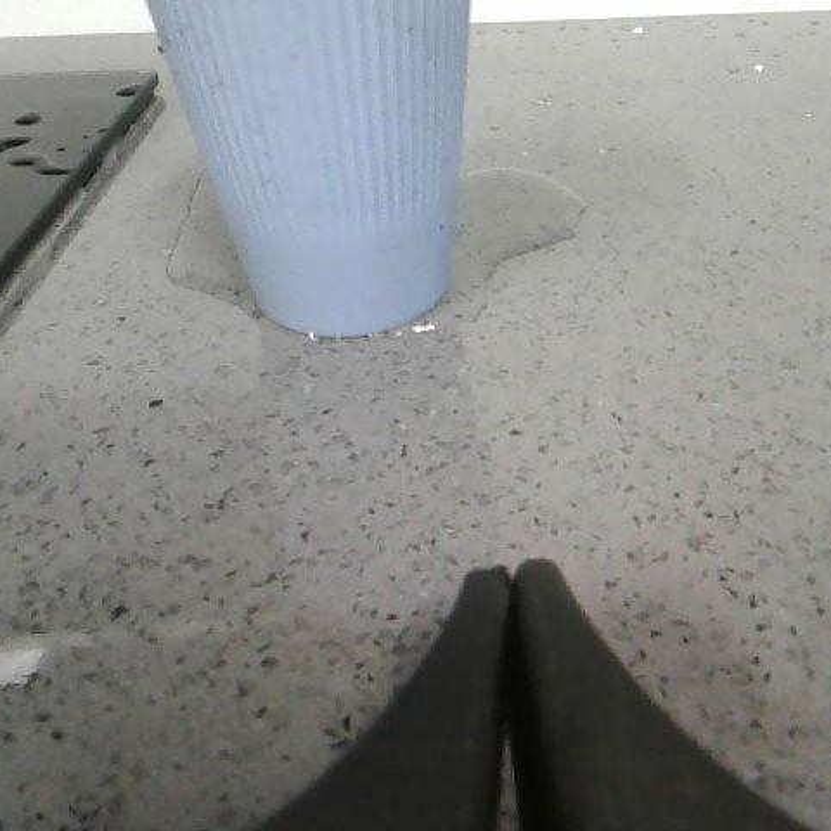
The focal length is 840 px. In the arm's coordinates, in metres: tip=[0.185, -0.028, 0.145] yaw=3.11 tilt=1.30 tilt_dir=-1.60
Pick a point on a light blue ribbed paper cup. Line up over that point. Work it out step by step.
Light blue ribbed paper cup: pixel (324, 104)
Going straight down, the gripper lands at: (532, 752)
Error right in the picture ≈ -0.033 m
Error up in the picture ≈ 0.093 m
Picture right, in the arm's axes = (cos(yaw), sin(yaw)) = (cos(3.11), sin(3.11)) = (-1.000, 0.032)
Picture up, in the arm's axes = (-sin(yaw), cos(yaw)) = (-0.032, -1.000)
Move = error right × picture right + error up × picture up = -0.033 × (-1.000, 0.032) + 0.093 × (-0.032, -1.000) = (0.030, -0.094) m
Goal = tip + move = (0.185, -0.028) + (0.030, -0.094) = (0.215, -0.122) m
Length of the move = √(0.030² + (-0.094)²) = 0.099 m
Lined up before moving (within 0.02 m)? 0.099 ≥ 0.02, so no
